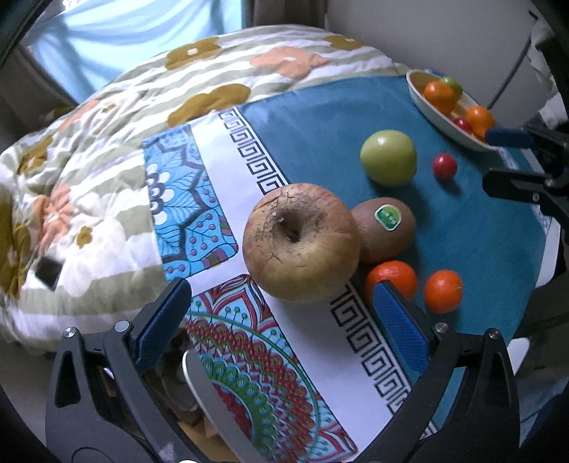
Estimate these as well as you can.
**Question:** A point one quarter of the way from the wrinkled brownish apple toward the kiwi lies on which side of the wrinkled brownish apple, left or right? Format: JSON
**Answer:** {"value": "right"}

**Question:** From the viewpoint of someone facing the lens, which side is the kiwi on when compared to the wrinkled brownish apple, left or right? Format: JSON
**Answer:** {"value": "left"}

